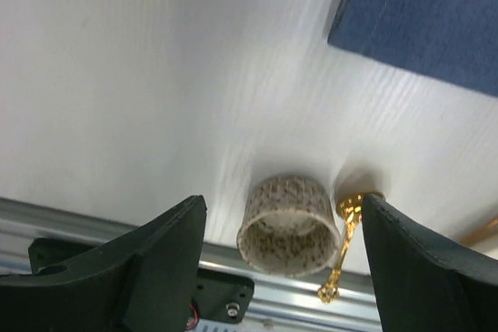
- To set a sponge in the same half of the image as the part of the blue cloth near (466, 12), should the robot put it in the right or left half?
A. right
B. left
- A
- Using clock directions with 12 straight ahead, is the blue cloth near (466, 12) nearer 9 o'clock or 3 o'clock for someone behind the camera facing the same way?
A. 3 o'clock
B. 9 o'clock
- A
